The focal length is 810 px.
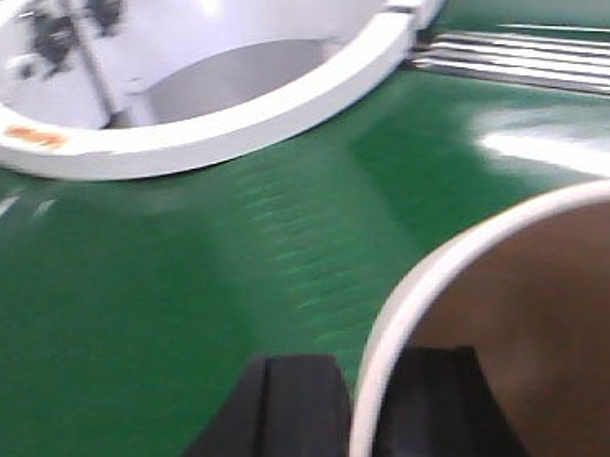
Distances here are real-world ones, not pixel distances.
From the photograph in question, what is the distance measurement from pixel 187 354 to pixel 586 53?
0.507m

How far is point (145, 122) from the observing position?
1306 mm

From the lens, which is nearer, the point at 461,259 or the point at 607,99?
the point at 461,259

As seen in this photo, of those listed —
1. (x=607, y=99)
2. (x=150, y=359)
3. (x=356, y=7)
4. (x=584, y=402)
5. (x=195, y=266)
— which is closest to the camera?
(x=584, y=402)

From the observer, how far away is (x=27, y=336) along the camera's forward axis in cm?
66.9

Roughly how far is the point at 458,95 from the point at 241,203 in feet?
0.809

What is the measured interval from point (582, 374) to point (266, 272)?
0.489 metres

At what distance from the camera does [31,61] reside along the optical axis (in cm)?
107.4

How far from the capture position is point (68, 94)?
115.4cm

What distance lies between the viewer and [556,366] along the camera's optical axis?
19.6cm

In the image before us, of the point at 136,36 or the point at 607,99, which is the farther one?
the point at 136,36

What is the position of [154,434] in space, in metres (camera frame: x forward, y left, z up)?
(0.574, 0.103, -0.143)

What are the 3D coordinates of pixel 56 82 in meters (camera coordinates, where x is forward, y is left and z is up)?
(1.129, 0.337, 0.200)

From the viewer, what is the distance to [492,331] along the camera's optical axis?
20.4 cm

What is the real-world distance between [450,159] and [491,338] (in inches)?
21.29

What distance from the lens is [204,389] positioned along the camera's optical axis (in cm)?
59.5

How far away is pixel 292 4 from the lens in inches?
49.92

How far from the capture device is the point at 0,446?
59.4cm

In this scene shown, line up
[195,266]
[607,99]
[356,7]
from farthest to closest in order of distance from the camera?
[356,7]
[607,99]
[195,266]

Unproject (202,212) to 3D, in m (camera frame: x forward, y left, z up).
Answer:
(0.742, 0.092, 0.015)

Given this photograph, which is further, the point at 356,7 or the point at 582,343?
the point at 356,7

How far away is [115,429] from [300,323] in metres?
0.151

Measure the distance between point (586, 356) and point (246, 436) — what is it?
11.5 cm
